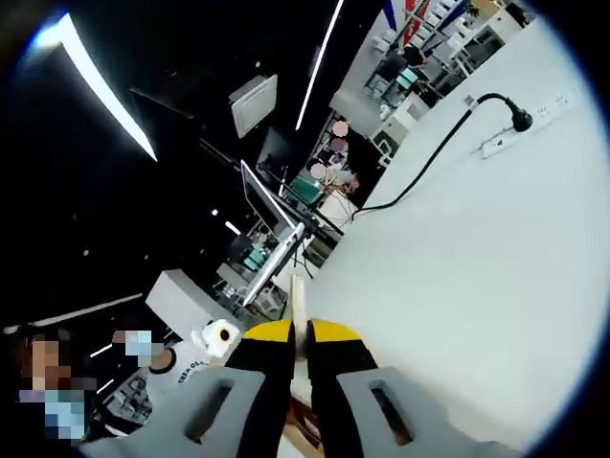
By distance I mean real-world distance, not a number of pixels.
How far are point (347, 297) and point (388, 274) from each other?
8.9 centimetres

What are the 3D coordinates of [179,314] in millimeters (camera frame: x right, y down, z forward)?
(-2621, 1801, 3358)

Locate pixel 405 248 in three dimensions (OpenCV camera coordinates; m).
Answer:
(0.144, 0.028, 0.262)

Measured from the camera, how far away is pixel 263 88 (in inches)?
98.72

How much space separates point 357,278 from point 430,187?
20.8cm

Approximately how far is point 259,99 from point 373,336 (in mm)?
3382

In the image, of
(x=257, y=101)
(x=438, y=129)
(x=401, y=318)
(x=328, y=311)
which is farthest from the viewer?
(x=257, y=101)

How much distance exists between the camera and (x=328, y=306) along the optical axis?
13.81 inches

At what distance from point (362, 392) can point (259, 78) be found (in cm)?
337.5

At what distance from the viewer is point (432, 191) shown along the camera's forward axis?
0.288 m

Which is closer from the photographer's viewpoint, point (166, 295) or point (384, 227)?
point (384, 227)

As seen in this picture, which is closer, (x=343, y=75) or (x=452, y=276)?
(x=452, y=276)

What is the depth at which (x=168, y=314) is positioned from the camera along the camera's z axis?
10.723ft

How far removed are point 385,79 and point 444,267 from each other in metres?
3.897

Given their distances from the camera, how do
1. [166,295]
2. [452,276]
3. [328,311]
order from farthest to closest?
[166,295], [328,311], [452,276]

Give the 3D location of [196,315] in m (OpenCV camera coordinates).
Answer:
(-2.215, 1.784, 3.440)

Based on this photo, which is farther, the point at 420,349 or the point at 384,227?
the point at 384,227

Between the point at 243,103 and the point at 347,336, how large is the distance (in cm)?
317.0

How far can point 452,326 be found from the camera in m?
0.114

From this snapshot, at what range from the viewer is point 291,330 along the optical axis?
0.098 metres

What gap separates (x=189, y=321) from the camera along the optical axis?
3377mm

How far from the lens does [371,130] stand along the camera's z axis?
4509 millimetres

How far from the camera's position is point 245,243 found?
4.263 metres
